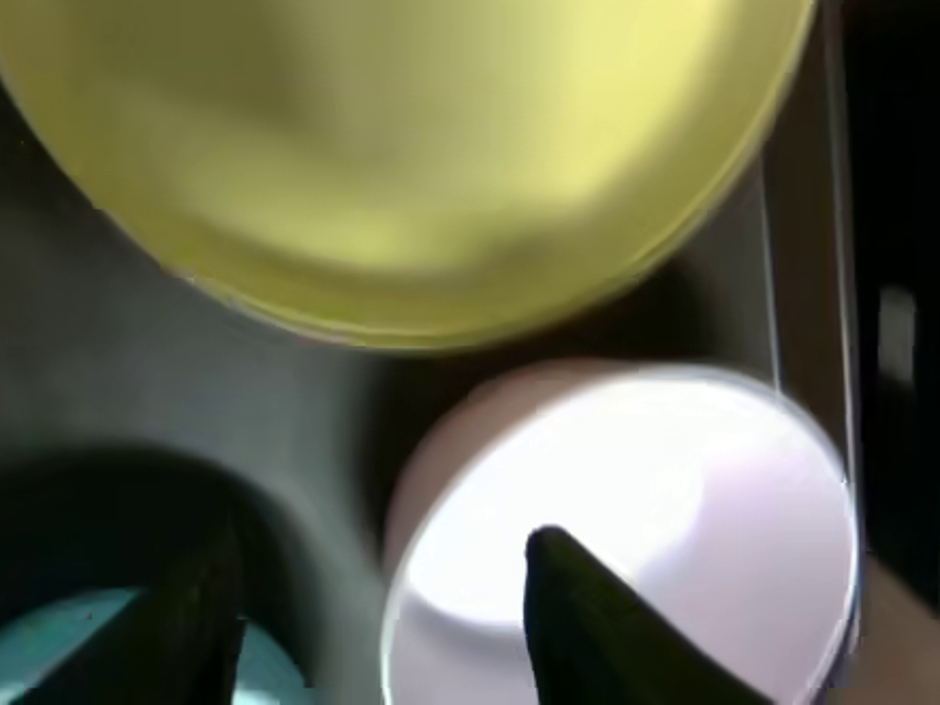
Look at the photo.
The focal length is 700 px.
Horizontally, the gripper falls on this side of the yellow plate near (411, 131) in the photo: left
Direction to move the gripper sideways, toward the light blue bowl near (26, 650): left.
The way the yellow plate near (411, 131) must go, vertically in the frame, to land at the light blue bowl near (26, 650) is down.
